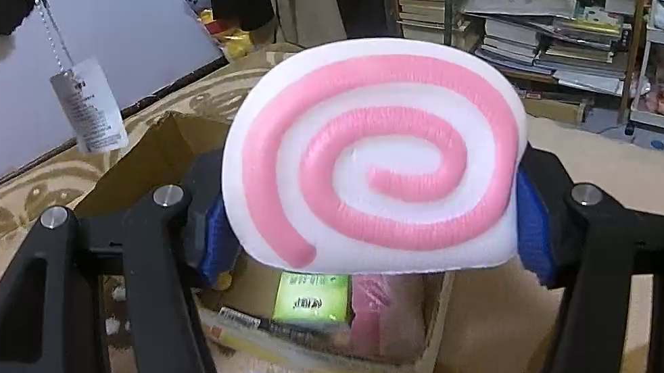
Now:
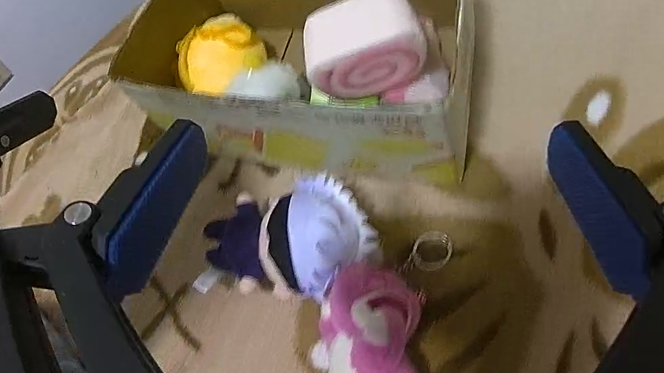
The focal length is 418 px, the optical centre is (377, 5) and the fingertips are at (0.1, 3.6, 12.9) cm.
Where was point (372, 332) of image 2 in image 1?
out of view
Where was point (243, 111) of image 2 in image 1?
[203, 315]
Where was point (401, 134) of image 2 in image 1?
out of view
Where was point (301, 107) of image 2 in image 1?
[264, 335]
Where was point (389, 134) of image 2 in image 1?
[354, 371]
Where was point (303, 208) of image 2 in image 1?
out of view
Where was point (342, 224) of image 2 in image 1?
out of view
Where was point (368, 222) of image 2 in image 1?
out of view
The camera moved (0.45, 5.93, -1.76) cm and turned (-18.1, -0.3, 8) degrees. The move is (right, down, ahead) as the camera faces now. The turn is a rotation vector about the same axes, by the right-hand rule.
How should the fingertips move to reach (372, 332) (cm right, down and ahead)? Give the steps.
Same point in image 1: out of view, so can't triangulate
Estimated depth ≈ 15.8 cm
Right of the camera ≈ -0.2 cm
Down from the camera ≈ 16.1 cm
From the fingertips = (right, down, depth) - fingertips = (-0.2, 16.1, 15.8) - (0.1, 3.6, 12.9) = (-0.3, 12.5, 2.9) cm
Would closing now pinch that exact spot? no
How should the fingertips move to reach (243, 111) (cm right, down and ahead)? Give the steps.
Same point in image 1: (203, 315)
Lens distortion: too large to triangulate
Estimated depth ≈ 23.2 cm
Right of the camera ≈ -7.9 cm
Down from the camera ≈ 6.2 cm
From the fingertips = (right, down, depth) - fingertips = (-7.9, 6.2, 23.2) - (0.1, 3.6, 12.9) = (-8.0, 2.6, 10.3) cm
Would closing now pinch that exact spot? no
